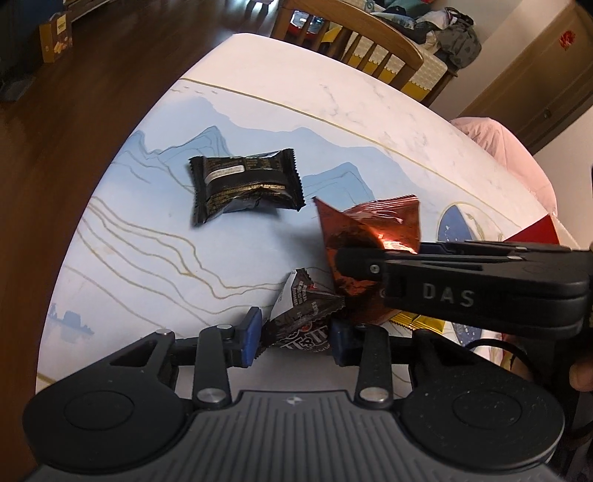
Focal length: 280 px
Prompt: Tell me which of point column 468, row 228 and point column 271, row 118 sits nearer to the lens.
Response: point column 271, row 118

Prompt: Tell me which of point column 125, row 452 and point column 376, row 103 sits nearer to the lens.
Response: point column 125, row 452

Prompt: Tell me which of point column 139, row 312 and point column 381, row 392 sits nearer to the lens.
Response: point column 381, row 392

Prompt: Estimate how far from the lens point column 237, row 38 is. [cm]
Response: 31 centimeters

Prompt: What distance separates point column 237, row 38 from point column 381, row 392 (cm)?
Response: 43 centimeters

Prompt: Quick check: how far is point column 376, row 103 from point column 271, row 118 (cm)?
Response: 19 centimeters

